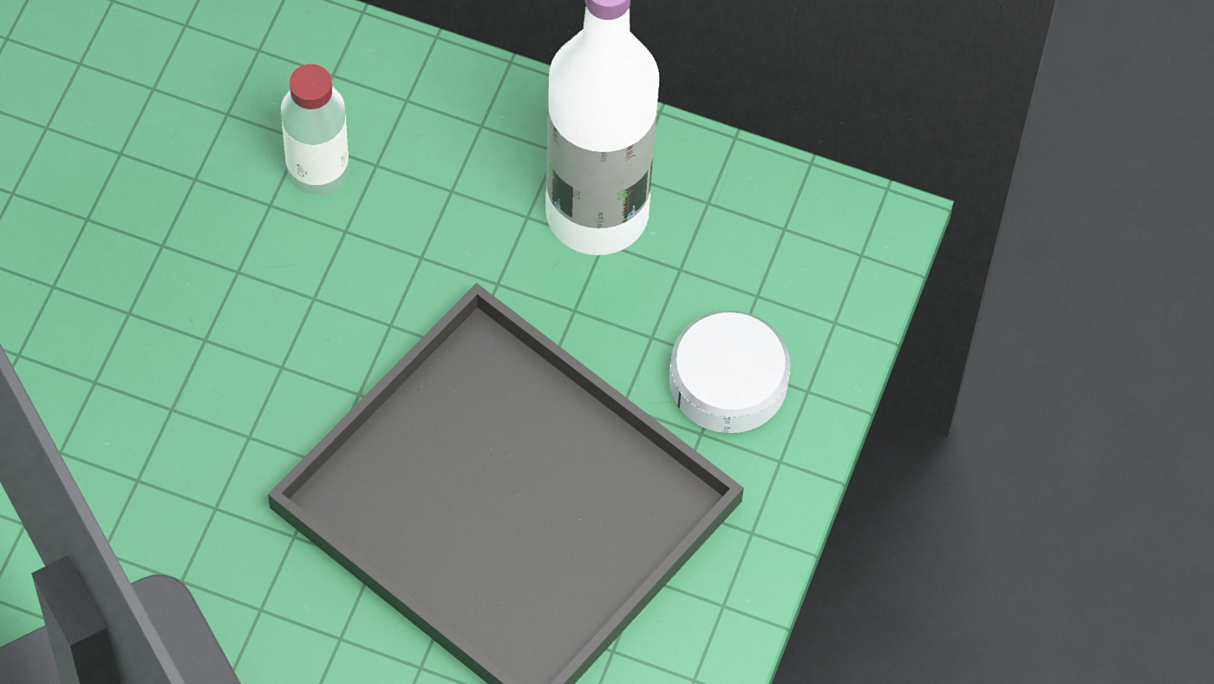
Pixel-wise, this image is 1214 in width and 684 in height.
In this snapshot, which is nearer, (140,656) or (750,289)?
(140,656)

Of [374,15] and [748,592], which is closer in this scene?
[748,592]

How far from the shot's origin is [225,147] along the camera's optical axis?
2775 mm

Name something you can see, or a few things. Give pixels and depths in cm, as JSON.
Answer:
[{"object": "can", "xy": [729, 371], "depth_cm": 266.2}]

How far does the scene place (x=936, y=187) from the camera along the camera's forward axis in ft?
10.823

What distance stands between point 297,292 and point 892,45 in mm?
652

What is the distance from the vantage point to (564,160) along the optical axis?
263.9 cm

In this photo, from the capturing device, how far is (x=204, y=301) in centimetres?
271.6

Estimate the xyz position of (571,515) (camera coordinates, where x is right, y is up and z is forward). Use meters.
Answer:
(-0.025, -0.122, 2.643)

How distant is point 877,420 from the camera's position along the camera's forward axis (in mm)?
3703

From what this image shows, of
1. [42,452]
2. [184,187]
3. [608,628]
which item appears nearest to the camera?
[42,452]

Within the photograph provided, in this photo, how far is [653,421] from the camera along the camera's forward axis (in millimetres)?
2655

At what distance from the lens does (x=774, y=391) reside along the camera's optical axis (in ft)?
8.715

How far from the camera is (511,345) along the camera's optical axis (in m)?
2.703

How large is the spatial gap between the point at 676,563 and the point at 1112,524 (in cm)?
113.6

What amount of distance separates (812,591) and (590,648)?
1063mm

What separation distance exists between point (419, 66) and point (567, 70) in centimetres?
27.0

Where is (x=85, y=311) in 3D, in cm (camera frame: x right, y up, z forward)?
(-37.6, 2.2, 271.0)
